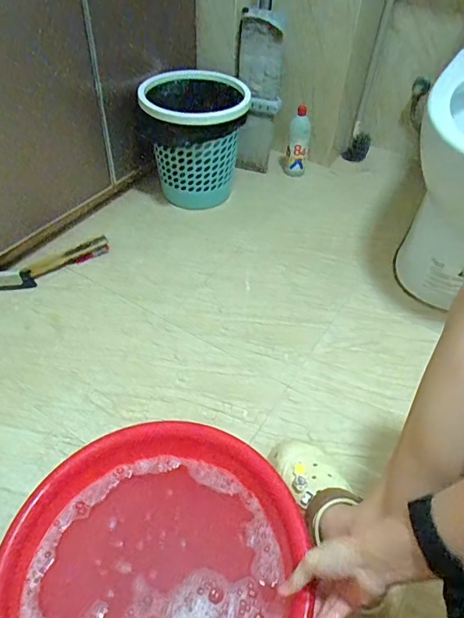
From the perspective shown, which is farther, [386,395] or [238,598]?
[386,395]

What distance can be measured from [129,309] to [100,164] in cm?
41.7

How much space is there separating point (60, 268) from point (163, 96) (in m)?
0.535

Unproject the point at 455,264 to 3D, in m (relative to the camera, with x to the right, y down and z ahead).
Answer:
(0.441, -0.087, 0.898)

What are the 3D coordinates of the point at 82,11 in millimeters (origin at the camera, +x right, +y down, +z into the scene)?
(-296, -589, 901)

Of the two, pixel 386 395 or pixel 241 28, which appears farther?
pixel 241 28

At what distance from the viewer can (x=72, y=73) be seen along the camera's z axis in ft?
3.243

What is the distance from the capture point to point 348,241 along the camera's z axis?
3.758 ft

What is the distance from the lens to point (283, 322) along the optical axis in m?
0.969

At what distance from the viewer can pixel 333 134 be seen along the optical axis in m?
1.318

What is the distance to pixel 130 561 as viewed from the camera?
0.570 metres

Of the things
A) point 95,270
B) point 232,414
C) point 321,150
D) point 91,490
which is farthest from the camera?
point 321,150

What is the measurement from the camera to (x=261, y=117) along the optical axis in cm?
122.9

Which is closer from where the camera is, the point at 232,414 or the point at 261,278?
the point at 232,414

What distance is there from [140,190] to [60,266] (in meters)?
0.335

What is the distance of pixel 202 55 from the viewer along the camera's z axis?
1258 millimetres

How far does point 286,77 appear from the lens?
46.65 inches

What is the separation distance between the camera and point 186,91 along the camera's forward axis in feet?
3.827

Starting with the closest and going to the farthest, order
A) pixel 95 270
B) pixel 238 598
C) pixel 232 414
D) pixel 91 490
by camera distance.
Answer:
pixel 238 598 < pixel 91 490 < pixel 232 414 < pixel 95 270

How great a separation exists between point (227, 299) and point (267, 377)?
0.221 metres

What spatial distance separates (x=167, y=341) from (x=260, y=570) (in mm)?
465

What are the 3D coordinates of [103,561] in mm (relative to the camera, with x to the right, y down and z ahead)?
(-160, 315, 569)

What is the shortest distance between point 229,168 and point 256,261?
0.261 meters
